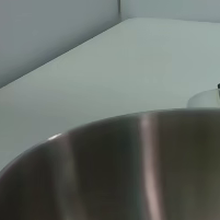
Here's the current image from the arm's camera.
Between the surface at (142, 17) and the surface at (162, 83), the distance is two hundred eighty-three millimetres.
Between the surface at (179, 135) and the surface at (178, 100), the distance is two hundred fifty-six millimetres.
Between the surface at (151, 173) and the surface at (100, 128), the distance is forty-four millimetres.
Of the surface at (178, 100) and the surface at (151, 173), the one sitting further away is the surface at (178, 100).
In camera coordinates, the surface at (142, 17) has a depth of nine hundred seventy-eight millimetres.
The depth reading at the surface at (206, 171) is four hundred seventeen millimetres.
